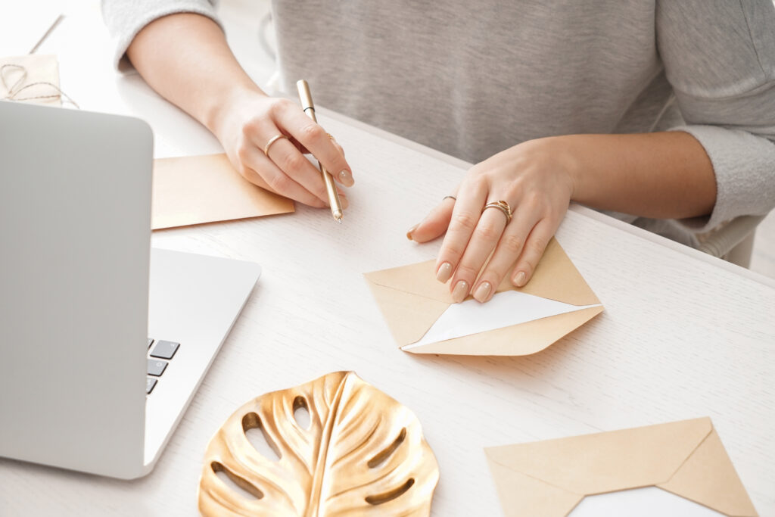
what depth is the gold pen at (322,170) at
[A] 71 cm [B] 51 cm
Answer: A
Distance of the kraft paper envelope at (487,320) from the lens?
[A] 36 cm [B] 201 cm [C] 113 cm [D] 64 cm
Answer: D
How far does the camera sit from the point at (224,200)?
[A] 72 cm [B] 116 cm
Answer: A
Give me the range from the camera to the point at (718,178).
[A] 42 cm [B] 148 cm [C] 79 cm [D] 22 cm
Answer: C
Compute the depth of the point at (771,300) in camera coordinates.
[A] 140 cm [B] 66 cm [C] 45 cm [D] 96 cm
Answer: B
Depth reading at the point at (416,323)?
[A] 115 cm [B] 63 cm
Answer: B
